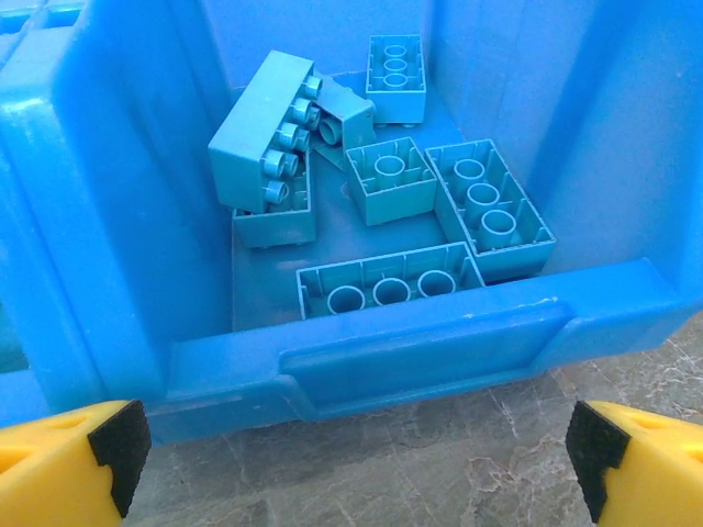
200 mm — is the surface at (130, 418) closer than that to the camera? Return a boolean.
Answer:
True
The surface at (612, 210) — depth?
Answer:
As far as I can tell, the surface at (612, 210) is 127 mm from the camera.
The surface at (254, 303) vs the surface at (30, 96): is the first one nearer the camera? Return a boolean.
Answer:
False
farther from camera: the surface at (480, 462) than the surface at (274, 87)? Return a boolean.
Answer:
False
